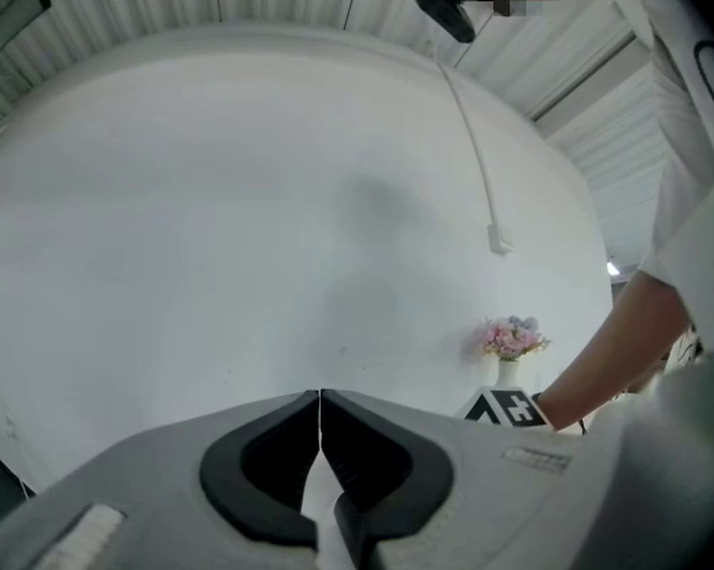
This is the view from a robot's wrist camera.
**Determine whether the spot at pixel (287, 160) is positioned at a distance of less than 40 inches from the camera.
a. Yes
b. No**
a.

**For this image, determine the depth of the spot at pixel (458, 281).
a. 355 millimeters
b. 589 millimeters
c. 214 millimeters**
b.

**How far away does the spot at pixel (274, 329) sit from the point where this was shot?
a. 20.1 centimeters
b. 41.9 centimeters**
b.

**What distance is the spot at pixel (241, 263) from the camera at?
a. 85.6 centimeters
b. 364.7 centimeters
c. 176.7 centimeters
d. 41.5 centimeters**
d.

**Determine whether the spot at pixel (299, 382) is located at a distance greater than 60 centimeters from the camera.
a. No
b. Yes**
a.

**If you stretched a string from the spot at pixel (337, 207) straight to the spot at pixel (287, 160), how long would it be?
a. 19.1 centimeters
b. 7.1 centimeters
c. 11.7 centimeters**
a.

